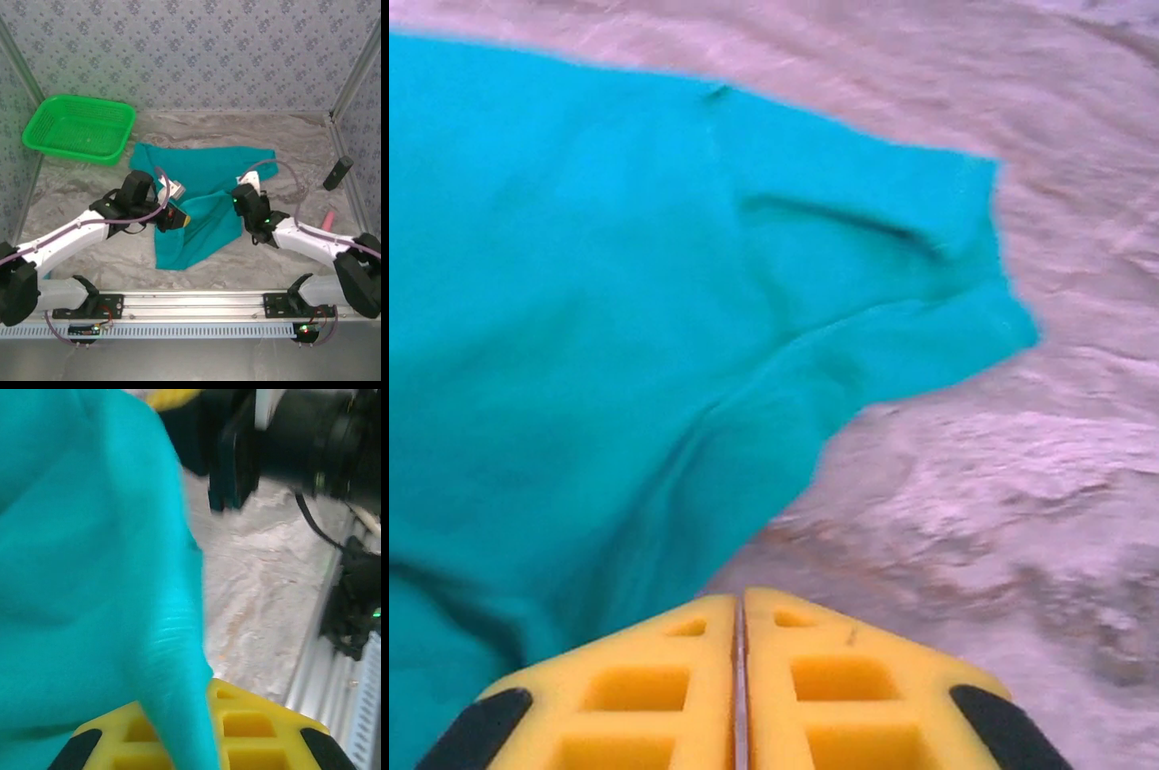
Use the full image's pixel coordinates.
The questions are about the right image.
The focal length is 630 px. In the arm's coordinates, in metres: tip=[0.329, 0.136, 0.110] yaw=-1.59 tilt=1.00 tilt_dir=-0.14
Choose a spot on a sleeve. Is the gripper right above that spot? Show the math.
Sleeve: at (893, 241)
Going straight down, the gripper lands at: (680, 689)
Offset right in the image ≈ 0.085 m
Offset up in the image ≈ 0.173 m
Image right, in the arm's axes = (cos(yaw), sin(yaw)) = (cos(-1.59), sin(-1.59)) = (-0.019, -1.000)
Image up, in the arm's axes = (-sin(yaw), cos(yaw)) = (1.000, -0.019)
Move = offset right × image right + offset up × image up = 0.085 × (-0.019, -1.000) + 0.173 × (1.000, -0.019) = (0.171, -0.088) m
New position = tip + move = (0.329, 0.136) + (0.171, -0.088) = (0.500, 0.048) m
Length of the move = √(0.171² + (-0.088)²) = 0.192 m
Lined up (within 0.02 m)? 0.192 ≥ 0.02, so no
